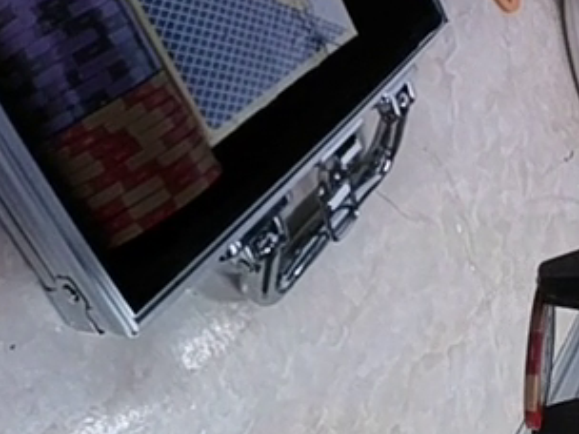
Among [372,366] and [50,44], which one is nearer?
[50,44]

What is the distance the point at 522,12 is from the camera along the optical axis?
17.16 inches

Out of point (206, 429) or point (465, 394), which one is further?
point (465, 394)

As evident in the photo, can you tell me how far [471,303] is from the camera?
0.339 metres

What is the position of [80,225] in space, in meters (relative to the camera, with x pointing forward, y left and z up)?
(0.159, 0.051, -0.002)

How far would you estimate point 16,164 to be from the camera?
0.464 feet

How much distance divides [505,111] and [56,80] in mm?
311

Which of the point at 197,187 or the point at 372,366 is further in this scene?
the point at 372,366

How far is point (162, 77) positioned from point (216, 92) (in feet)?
0.114

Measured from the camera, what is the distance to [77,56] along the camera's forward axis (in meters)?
0.142

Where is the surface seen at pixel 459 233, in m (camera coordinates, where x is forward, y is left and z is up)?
(0.336, -0.087, -0.008)

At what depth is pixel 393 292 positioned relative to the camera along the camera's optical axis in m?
0.290

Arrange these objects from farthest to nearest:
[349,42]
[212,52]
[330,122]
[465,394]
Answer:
[465,394], [349,42], [330,122], [212,52]

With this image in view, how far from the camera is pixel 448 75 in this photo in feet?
1.130

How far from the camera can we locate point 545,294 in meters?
0.151

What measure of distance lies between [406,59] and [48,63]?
0.152 m

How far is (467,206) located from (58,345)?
234mm

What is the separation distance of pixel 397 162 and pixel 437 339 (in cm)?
8.6

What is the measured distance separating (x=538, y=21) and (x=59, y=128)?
0.406m

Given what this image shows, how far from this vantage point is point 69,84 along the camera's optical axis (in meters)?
0.143

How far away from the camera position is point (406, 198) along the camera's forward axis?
304 millimetres

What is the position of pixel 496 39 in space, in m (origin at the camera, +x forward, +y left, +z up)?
(0.396, -0.129, 0.110)

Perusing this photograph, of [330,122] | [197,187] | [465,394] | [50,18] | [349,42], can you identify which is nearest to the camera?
[50,18]
